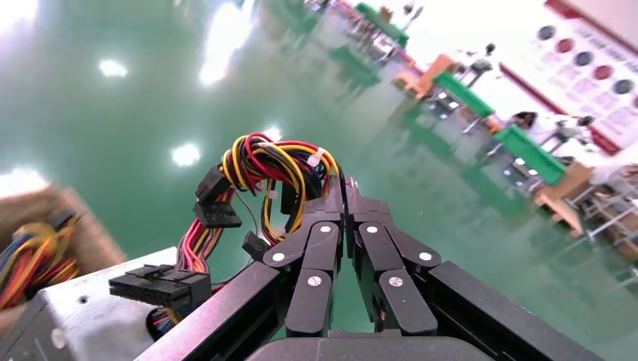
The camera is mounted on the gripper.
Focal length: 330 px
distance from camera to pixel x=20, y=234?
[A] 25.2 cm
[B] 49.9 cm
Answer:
A
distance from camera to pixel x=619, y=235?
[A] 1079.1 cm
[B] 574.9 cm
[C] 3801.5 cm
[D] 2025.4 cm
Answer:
B
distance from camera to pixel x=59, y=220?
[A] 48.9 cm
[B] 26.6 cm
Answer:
B
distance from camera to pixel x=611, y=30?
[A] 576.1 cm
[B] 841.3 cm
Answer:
A
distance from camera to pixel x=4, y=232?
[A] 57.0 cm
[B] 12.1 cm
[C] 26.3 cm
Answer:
C
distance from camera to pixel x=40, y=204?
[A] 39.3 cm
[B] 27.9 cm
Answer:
B
